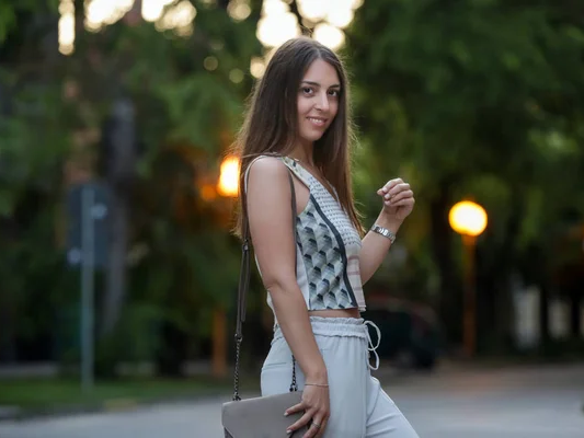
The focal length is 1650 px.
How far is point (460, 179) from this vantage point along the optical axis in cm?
3858

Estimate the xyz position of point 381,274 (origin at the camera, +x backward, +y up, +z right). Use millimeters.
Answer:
(-43959, -1472, 2390)

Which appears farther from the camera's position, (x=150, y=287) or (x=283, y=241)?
(x=150, y=287)

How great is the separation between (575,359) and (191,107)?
70.3 ft

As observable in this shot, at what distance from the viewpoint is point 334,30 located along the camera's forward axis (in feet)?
86.7

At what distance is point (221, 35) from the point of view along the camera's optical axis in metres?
24.2

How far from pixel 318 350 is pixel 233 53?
20677 mm

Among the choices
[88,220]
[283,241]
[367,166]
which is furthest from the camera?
[367,166]

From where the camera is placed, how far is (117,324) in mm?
25215

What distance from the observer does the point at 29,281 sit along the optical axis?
26.4 metres

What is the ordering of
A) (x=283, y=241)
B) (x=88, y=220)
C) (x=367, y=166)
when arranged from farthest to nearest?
(x=367, y=166) > (x=88, y=220) > (x=283, y=241)

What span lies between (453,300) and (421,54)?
2094 cm

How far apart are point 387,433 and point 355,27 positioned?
22368 millimetres

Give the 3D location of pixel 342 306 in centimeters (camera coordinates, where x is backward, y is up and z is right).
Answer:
(-403, -21, 12)

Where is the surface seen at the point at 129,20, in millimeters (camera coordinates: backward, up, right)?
(-24057, 2893, -2359)

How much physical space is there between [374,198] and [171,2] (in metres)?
15.0

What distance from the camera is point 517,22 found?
23689 millimetres

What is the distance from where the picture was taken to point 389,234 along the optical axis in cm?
448

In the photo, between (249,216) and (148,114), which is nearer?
(249,216)

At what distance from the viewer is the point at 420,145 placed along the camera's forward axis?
25851 millimetres

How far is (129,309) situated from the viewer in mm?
25183

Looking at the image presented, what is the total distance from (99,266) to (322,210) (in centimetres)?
2238

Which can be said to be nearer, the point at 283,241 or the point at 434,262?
the point at 283,241
